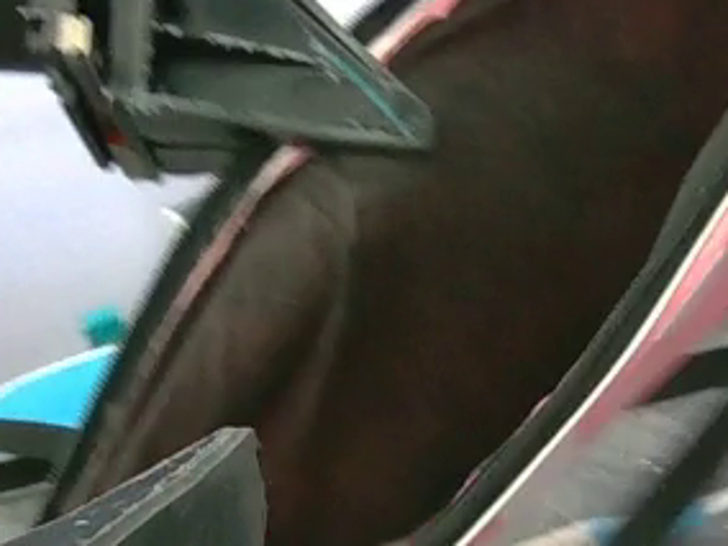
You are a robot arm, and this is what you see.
the point at (408,362) depth from viewpoint:
325 millimetres
more distant: the point at (67,178) or the point at (249,37):
The point at (67,178)
the point at (496,298) camera depth:
323 millimetres
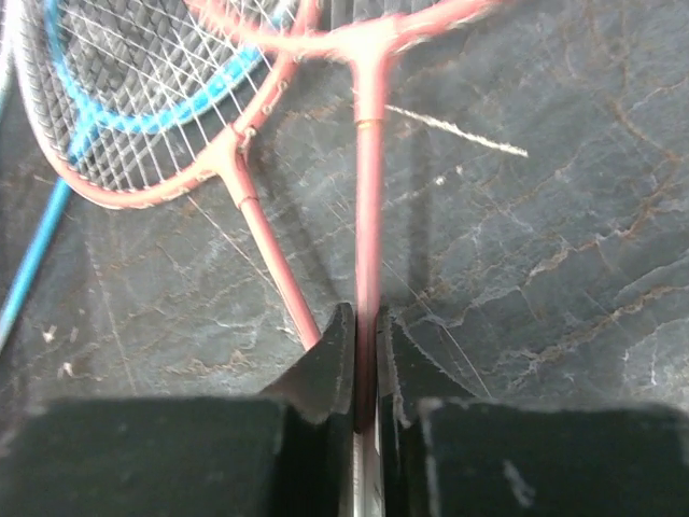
the point at (607,66) depth from viewpoint:
128 millimetres
more distant: the point at (86,303) or the point at (531,317):
The point at (86,303)
the point at (185,331) camera depth:
204 millimetres
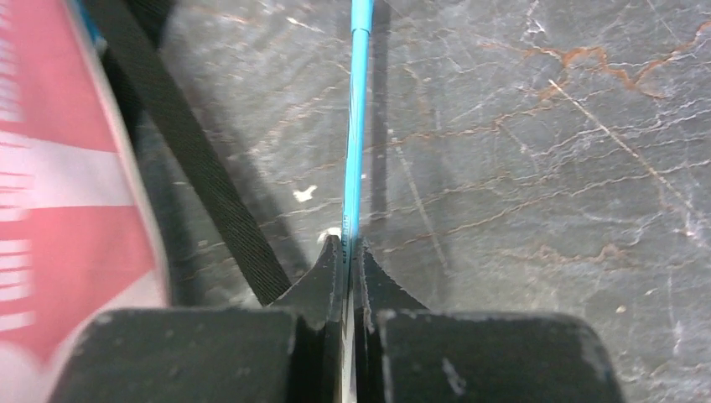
the point at (625,164) depth from viewpoint:
145 millimetres
more distant: the point at (351,262) or the point at (74,137):
The point at (74,137)
the point at (190,44) camera depth:
204 millimetres
